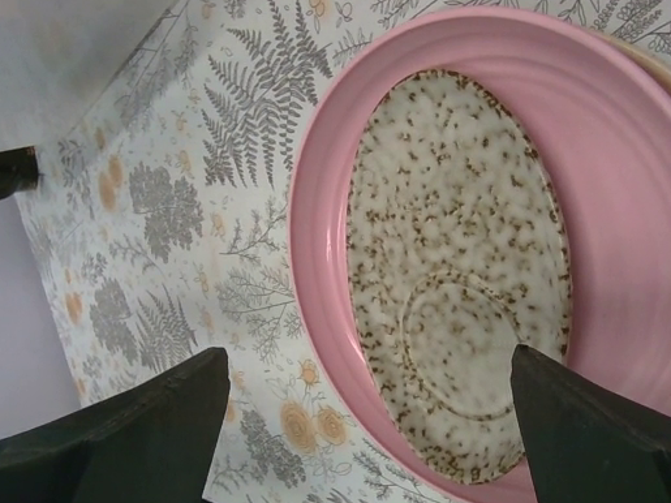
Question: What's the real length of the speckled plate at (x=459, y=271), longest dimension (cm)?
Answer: 16.9cm.

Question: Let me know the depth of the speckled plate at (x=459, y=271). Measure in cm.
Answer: 21.8cm.

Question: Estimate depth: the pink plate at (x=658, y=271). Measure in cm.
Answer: 15.0cm.

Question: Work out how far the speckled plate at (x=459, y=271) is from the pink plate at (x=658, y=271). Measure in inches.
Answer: 3.3in.

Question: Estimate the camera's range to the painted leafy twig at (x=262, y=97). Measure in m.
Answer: 0.308m.

